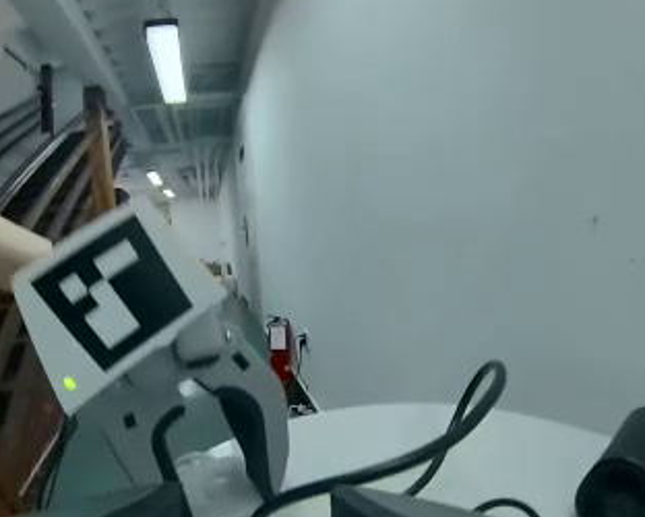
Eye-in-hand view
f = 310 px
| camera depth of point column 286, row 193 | 1689 mm |
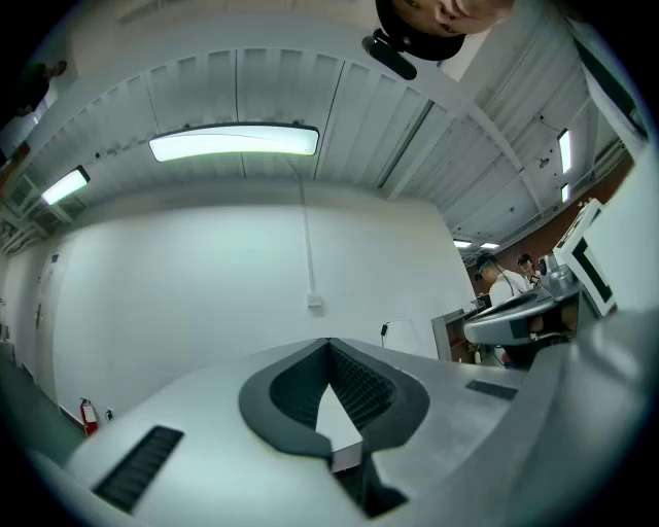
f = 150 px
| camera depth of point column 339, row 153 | 1362 mm |
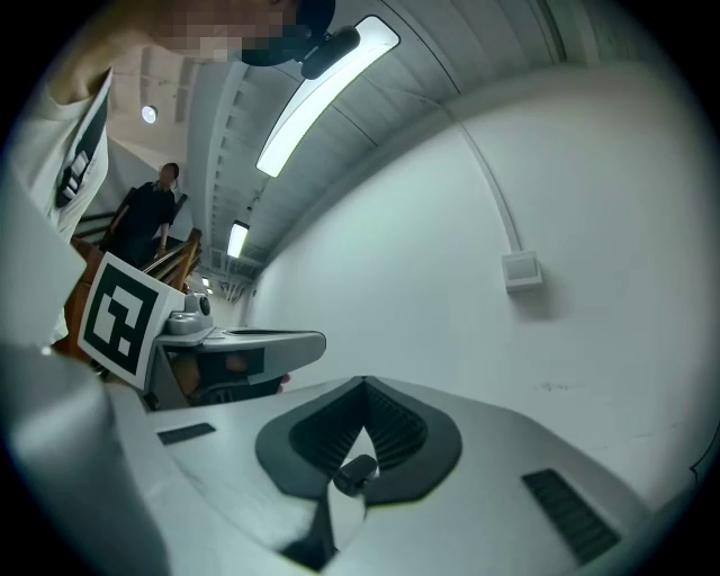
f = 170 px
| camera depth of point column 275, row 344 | 117 mm |
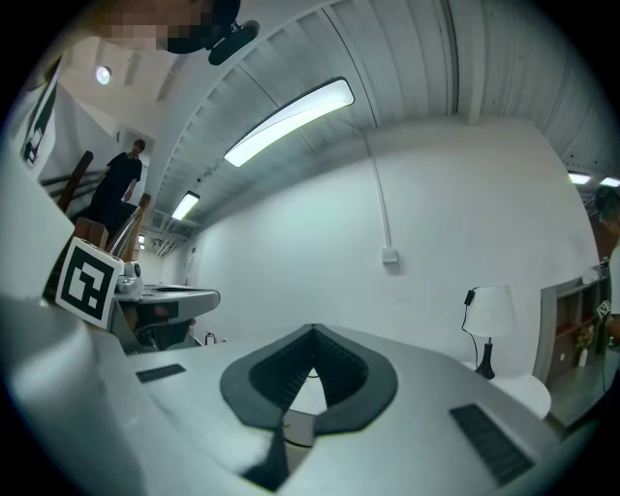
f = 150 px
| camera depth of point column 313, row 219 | 1180 mm |
